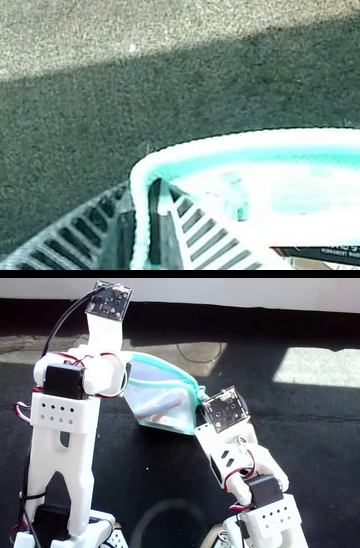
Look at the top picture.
**Question:** How far off is the point at x=22, y=212 from whoever took this picture? I need it in inches.
**Answer:** about 10.6 inches

**Question:** depth of the point at x=19, y=34
I need it in inches.
**Answer:** about 10.4 inches

**Question:** Kindly provide the distance between the point at x=22, y=212 and the point at x=208, y=266. I need it in inches.
**Answer:** about 7.5 inches

**Question:** Let me know how far beyond the point at x=191, y=251 the point at x=330, y=64 sits along the viewing direction. I need it in inches.
**Answer:** about 6.2 inches

**Question:** Is the point at x=208, y=266 less than 2 inches from the camera? Yes or no?
**Answer:** no

**Question:** Which is at a greater distance from the camera, the point at x=315, y=264 or the point at x=161, y=4?
**Answer:** the point at x=161, y=4

